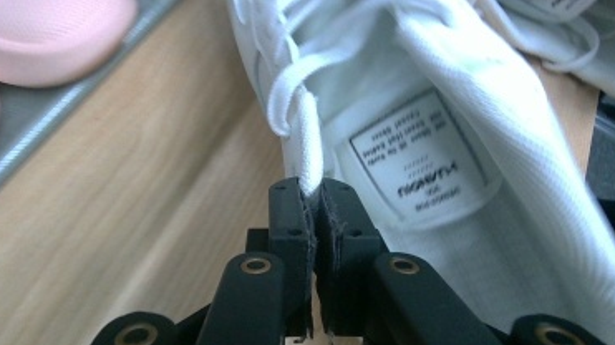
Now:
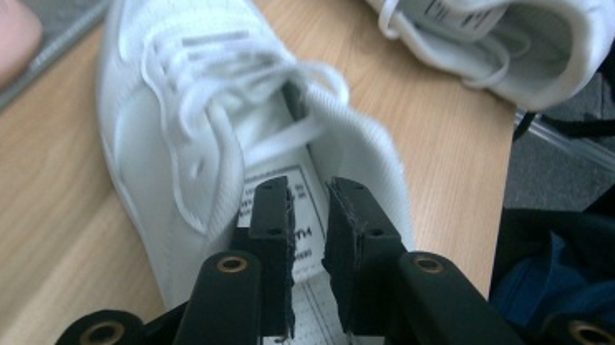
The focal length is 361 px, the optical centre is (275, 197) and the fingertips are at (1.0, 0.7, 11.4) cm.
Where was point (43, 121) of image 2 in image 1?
[136, 98]
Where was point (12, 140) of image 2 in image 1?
[109, 114]
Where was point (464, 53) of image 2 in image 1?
[548, 35]
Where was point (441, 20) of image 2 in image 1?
[530, 0]
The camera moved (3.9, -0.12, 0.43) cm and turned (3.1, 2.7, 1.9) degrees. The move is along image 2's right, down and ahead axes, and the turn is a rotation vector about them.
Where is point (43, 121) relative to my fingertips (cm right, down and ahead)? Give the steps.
In image 1: (136, 98)
Lens distortion: small
Corrected for the turn = (136, 98) rotated by (-3.1, -2.7, -1.9) degrees = (115, 122)
Disparity in x = 115 - 43 = 72 px
Pixels from centre = 115 - 275 = -160 px
Depth = (focal length · move right - pixels from centre · move ahead) / disparity = (361 · 3.9 - (-160) · 0.43) / 72 = (1407.9 - (-68.8)) / 72 = 1476.7 / 72 = 20.5 cm
Right of the camera = (x - centre x) · depth / focal length = (43 - 275) · 20.5 / 361 = -13.2 cm
Down from the camera = (y - centre y) · depth / focal length = (121 - 197) · 20.5 / 361 = -4.3 cm
Offset = (right, down, depth) - fingertips = (-13.2, -4.3, 20.5) - (1.0, 0.7, 11.4) = (-14.2, -5.0, 9.1) cm
Would the fingertips close on that exact spot? no
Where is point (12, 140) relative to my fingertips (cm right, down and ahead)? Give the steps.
In image 1: (109, 114)
Lens distortion: small
Corrected for the turn = (109, 114) rotated by (-3.1, -2.7, -1.9) degrees = (87, 139)
Disparity in x = 87 - 12 = 75 px
Pixels from centre = 87 - 275 = -188 px
Depth = (focal length · move right - pixels from centre · move ahead) / disparity = (361 · 3.9 - (-188) · 0.43) / 75 = (1407.9 - (-80.84)) / 75 = 1488.74 / 75 = 19.8 cm
Right of the camera ≈ -14.6 cm
Down from the camera ≈ -3.2 cm
Offset = (right, down, depth) - fingertips = (-14.6, -3.2, 19.8) - (1.0, 0.7, 11.4) = (-15.6, -3.9, 8.4) cm
Would the fingertips close on that exact spot? no
